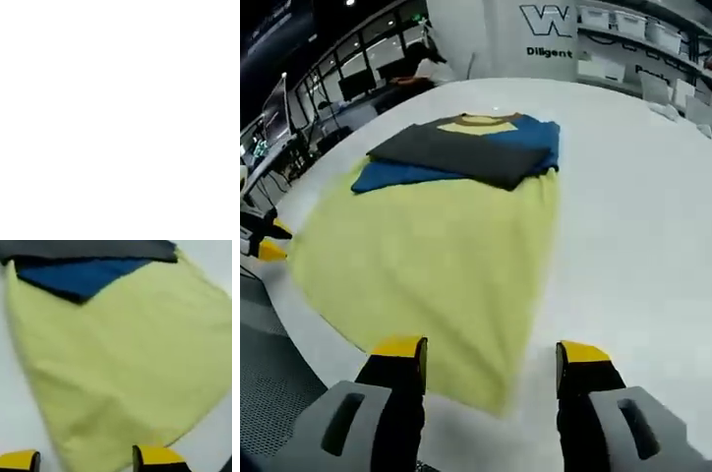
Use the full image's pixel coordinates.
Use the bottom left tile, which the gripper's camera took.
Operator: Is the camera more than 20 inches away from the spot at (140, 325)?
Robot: nope
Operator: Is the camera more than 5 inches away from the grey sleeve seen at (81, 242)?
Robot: yep
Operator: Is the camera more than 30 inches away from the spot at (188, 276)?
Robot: nope
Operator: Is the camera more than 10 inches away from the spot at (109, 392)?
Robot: nope
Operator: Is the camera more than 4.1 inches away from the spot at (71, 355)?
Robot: yep
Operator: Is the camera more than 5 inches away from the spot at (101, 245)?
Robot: yep
